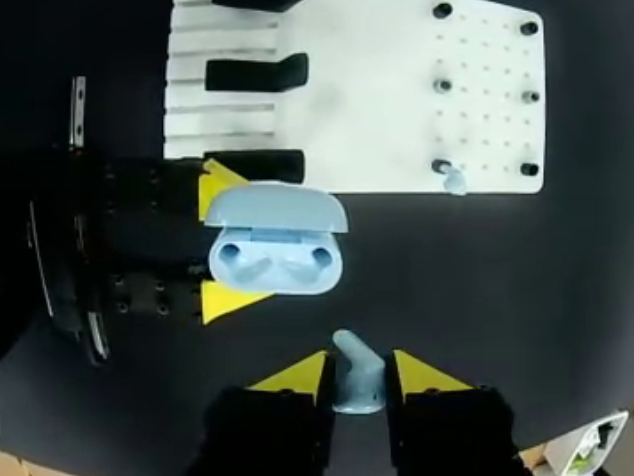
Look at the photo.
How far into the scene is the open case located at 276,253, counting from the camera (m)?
It's 0.136 metres away.
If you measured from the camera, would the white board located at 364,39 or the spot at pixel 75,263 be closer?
The spot at pixel 75,263, I think.
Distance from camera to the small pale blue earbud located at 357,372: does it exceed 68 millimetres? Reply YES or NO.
YES
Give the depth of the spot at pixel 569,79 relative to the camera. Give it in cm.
Estimated at 25.8 centimetres.
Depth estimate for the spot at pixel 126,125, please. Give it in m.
Estimated at 0.245 metres.
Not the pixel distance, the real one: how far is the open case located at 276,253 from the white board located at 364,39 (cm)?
The distance is about 18.2 centimetres.
